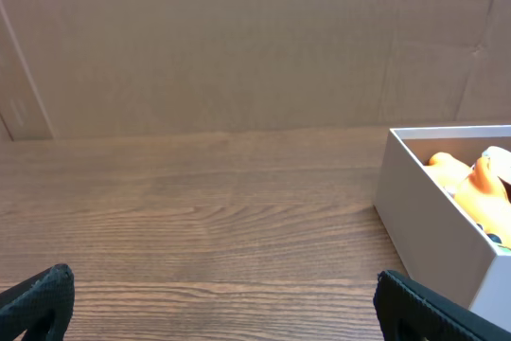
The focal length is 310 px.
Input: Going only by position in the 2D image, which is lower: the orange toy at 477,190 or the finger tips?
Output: the finger tips
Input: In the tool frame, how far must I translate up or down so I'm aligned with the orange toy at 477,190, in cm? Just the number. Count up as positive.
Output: -6.7
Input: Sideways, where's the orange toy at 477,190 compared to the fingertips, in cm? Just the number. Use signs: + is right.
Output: 23.1
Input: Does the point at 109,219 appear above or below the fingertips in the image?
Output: above
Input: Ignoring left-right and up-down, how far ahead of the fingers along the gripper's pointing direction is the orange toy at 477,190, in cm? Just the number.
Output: 17.4
